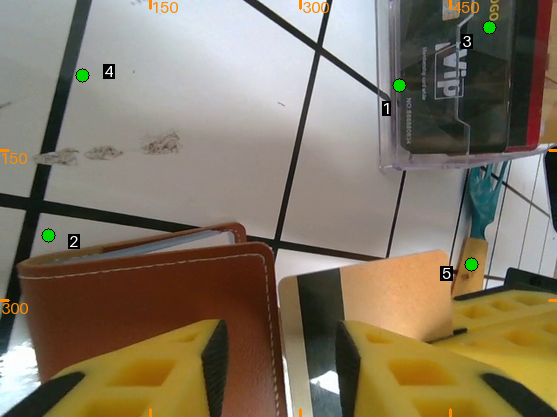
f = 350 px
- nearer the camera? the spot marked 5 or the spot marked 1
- The spot marked 1
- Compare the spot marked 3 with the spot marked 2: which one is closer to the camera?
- The spot marked 2
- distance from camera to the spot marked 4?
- 109 millimetres
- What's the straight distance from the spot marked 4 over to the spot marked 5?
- 311 millimetres
